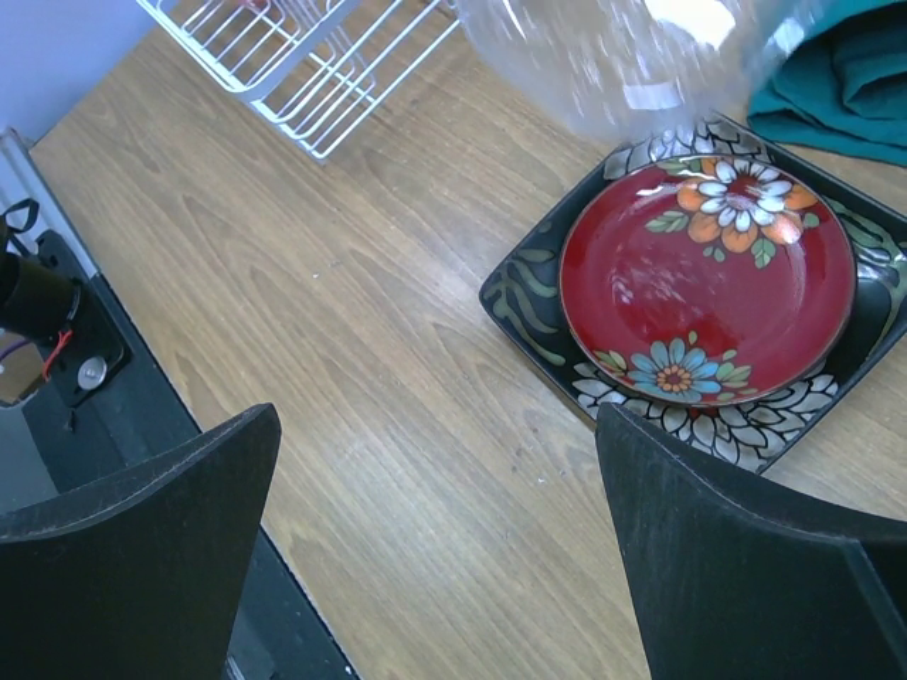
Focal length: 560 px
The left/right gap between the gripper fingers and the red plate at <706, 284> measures six inches right.
